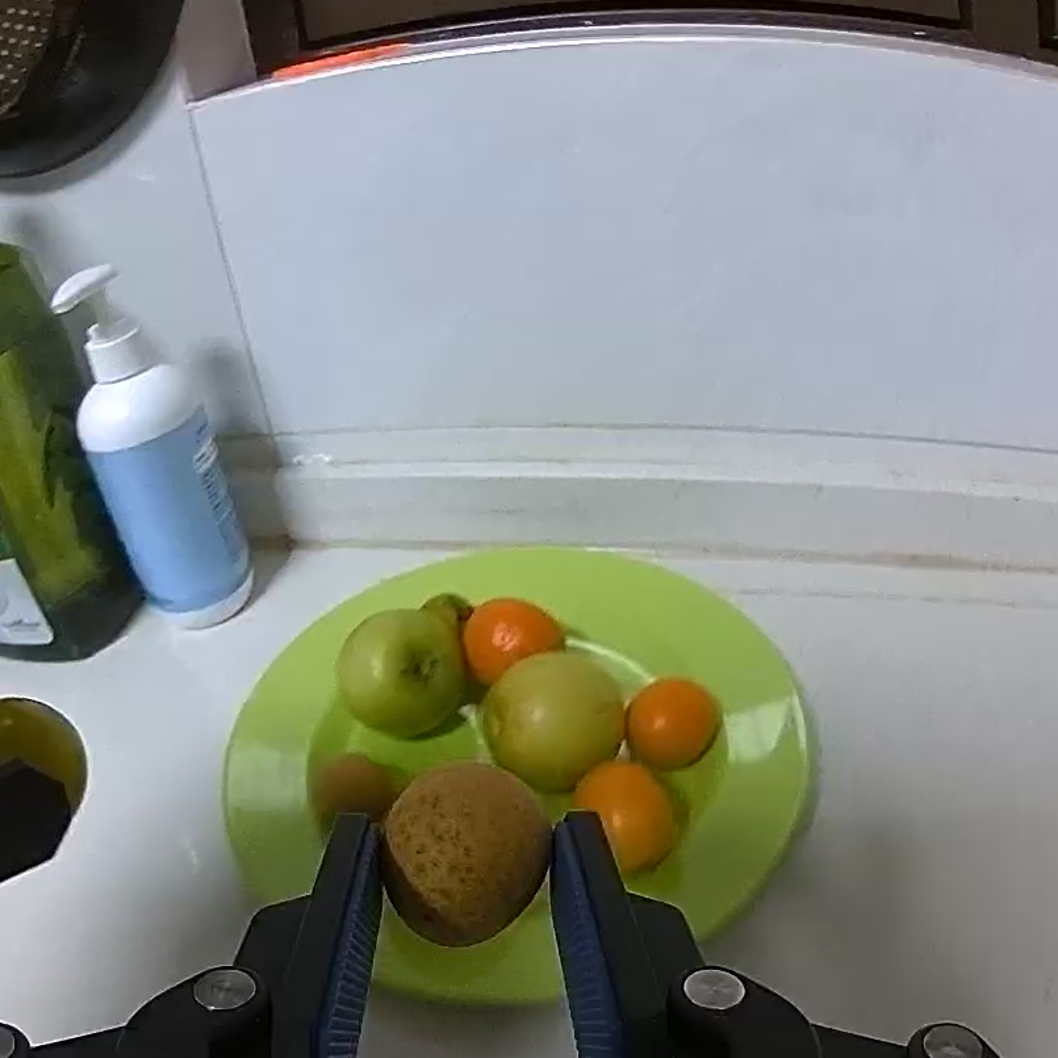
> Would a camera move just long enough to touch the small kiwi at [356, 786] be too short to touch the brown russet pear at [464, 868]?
no
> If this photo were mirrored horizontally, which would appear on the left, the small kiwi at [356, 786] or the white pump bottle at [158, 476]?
the small kiwi
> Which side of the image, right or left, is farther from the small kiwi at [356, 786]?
right
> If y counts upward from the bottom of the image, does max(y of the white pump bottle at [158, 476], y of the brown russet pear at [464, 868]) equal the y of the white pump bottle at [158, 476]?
yes
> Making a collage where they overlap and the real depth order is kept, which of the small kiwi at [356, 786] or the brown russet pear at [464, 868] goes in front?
the brown russet pear
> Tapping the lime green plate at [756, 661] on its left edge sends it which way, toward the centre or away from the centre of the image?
away from the centre
